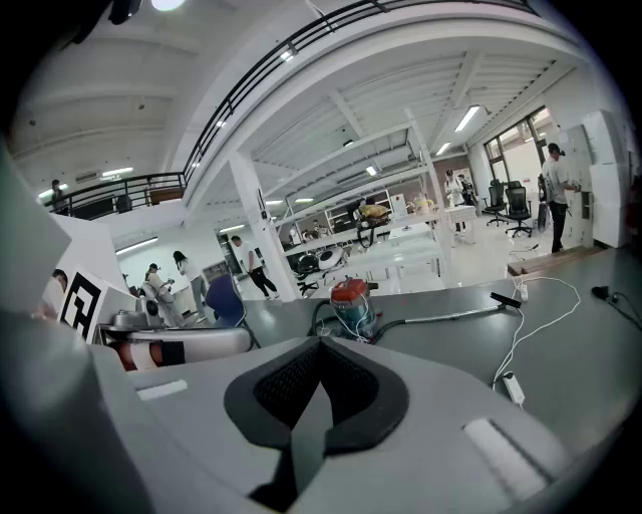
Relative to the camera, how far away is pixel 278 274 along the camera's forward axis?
2.112 metres

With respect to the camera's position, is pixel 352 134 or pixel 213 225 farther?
pixel 213 225

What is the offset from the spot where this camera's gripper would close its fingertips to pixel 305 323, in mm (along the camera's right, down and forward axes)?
(-168, 649, 1452)

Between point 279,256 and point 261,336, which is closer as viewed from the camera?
point 261,336

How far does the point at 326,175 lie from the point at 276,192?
0.744m

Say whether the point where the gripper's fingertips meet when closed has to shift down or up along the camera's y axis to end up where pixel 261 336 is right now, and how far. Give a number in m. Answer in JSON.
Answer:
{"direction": "down", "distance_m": 0.838}

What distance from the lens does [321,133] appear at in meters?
2.376

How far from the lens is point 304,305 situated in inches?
77.31

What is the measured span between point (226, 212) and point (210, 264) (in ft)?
5.510

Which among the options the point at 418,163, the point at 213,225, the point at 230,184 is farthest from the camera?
the point at 213,225

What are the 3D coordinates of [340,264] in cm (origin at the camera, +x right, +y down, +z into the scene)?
(24.1, 7.2, 190.7)

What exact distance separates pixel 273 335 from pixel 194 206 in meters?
3.314

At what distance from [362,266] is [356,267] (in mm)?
77

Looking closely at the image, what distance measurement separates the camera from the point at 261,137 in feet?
6.195

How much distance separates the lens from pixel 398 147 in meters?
1.491

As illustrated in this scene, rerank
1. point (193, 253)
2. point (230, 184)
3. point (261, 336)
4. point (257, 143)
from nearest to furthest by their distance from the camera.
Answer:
point (261, 336) < point (257, 143) < point (230, 184) < point (193, 253)

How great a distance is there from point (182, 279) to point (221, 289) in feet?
11.178

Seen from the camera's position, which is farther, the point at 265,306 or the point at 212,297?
the point at 265,306

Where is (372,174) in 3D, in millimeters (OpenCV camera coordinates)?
(1695, -2818, 4502)

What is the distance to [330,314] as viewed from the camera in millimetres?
1530

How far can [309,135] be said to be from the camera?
233.2 centimetres

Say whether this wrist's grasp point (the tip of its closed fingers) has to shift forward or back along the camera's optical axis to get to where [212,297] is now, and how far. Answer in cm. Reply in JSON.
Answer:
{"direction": "forward", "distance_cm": 112.4}

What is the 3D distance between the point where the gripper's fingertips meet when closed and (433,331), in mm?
1232

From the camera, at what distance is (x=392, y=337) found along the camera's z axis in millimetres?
1011

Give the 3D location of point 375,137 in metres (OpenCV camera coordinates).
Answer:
(0.493, -1.114, 1.117)

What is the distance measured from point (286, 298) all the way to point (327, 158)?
1.944m

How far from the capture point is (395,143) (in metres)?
1.371
